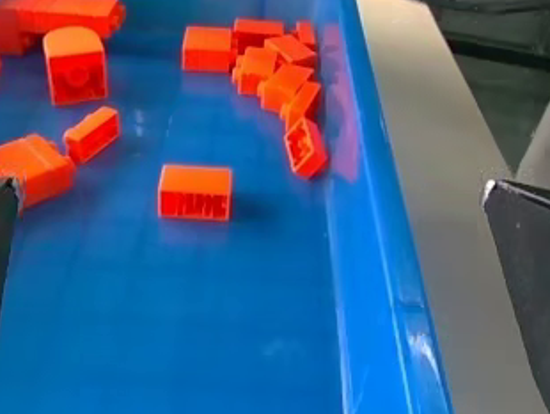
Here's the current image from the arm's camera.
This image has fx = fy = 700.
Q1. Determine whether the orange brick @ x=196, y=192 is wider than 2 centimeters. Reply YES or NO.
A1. YES

